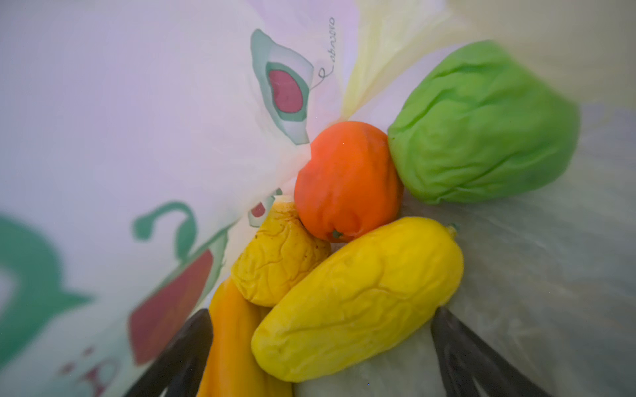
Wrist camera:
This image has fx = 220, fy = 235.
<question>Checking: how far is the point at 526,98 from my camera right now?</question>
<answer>around 8.3 centimeters</answer>
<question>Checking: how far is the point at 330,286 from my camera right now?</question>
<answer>around 10.3 centimeters</answer>
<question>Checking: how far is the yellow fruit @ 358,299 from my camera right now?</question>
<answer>around 9.7 centimeters</answer>
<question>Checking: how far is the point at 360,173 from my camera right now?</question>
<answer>around 11.4 centimeters</answer>
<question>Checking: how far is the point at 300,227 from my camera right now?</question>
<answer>around 14.9 centimeters</answer>
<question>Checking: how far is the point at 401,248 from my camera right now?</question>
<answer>around 9.7 centimeters</answer>
